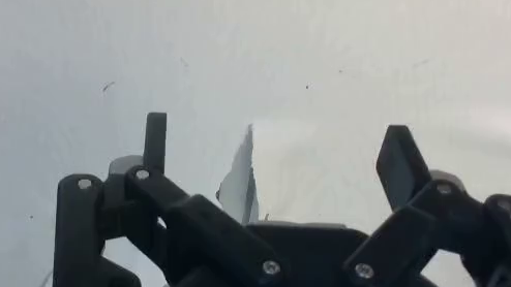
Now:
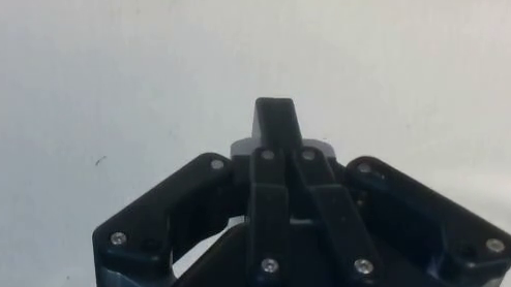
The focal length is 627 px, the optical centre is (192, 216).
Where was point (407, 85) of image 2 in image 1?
[430, 19]
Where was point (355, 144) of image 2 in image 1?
[371, 77]
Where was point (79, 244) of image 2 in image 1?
[83, 169]
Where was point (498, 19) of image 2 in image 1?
out of view
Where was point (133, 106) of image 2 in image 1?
[145, 31]
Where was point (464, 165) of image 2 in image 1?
[478, 103]
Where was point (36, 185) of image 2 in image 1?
[41, 108]
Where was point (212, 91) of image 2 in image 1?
[229, 18]
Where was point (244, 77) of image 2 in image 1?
[263, 5]
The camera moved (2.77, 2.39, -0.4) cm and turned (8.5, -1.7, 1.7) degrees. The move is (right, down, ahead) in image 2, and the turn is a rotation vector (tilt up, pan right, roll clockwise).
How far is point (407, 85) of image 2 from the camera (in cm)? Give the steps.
Match in image 1: (430, 19)
Lens distortion: small
Without the rotation = (430, 19) rotated by (-8.5, 1.7, -1.7) degrees = (438, 109)
Shift in x = 438 - 407 = 31 px
Pixels from centre = 438 - 192 = 246 px
Depth = (focal length · move right - pixels from centre · move ahead) / shift = (627 · 2.77 - 246 · (-0.4)) / 31 = (1736.79 - (-98.4)) / 31 = 1835.19 / 31 = 59.2 cm
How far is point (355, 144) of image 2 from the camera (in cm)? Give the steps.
Match in image 1: (371, 77)
Lens distortion: small
Without the rotation = (371, 77) rotated by (-8.5, 1.7, -1.7) degrees = (384, 166)
Shift in x = 384 - 355 = 29 px
Pixels from centre = 384 - 192 = 192 px
Depth = (focal length · move right - pixels from centre · move ahead) / shift = (627 · 2.77 - 192 · (-0.4)) / 29 = (1736.79 - (-76.8)) / 29 = 1813.59 / 29 = 62.5 cm
